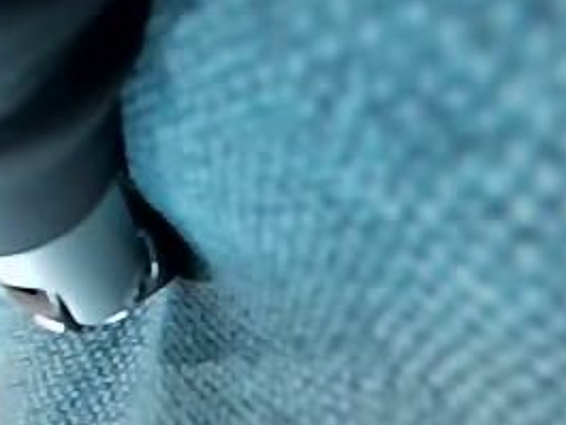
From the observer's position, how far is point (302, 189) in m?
0.078

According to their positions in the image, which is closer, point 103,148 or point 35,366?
point 103,148

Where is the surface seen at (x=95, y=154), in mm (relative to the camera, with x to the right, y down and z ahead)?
(-24, -8, 85)

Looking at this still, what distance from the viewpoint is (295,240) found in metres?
0.084

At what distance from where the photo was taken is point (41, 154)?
80 millimetres

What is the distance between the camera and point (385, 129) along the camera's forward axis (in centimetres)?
6.4

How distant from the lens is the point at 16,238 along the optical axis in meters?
0.088

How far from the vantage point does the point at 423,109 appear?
0.197ft

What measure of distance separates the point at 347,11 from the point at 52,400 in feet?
0.266

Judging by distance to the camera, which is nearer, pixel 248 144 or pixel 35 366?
pixel 248 144

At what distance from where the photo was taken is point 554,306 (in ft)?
0.209

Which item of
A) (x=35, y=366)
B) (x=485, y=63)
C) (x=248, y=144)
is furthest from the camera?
(x=35, y=366)

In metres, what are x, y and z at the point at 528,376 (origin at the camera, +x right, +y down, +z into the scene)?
(0.022, 0.015, 0.068)

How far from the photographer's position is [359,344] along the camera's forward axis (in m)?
0.084

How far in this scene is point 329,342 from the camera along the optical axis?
87 millimetres

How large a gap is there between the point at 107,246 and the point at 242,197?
0.024m

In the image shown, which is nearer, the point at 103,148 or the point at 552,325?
the point at 552,325

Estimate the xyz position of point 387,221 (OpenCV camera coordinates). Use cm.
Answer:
(1.0, 0.1, 7.2)

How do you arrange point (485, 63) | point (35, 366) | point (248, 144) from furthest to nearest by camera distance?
1. point (35, 366)
2. point (248, 144)
3. point (485, 63)

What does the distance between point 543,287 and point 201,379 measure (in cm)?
5.1

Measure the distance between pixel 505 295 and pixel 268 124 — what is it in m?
0.029

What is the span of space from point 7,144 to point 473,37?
53 mm
